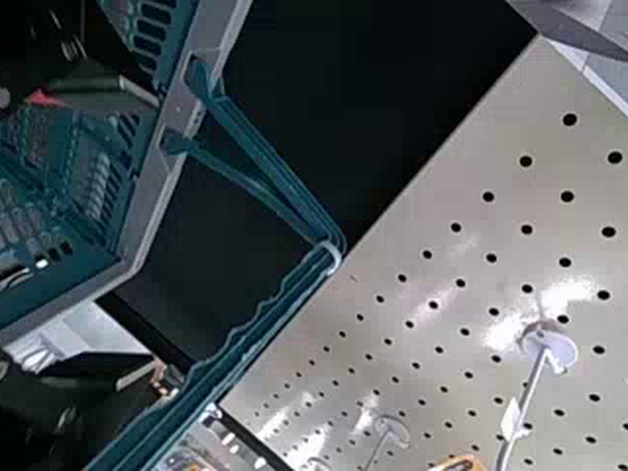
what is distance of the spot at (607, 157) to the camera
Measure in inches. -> 7.8
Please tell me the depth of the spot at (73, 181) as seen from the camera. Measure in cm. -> 31.4
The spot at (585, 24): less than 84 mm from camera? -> No.
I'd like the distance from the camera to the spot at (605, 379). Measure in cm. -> 25.5
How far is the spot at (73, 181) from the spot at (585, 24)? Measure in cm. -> 31.9
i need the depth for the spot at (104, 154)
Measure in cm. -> 28.6
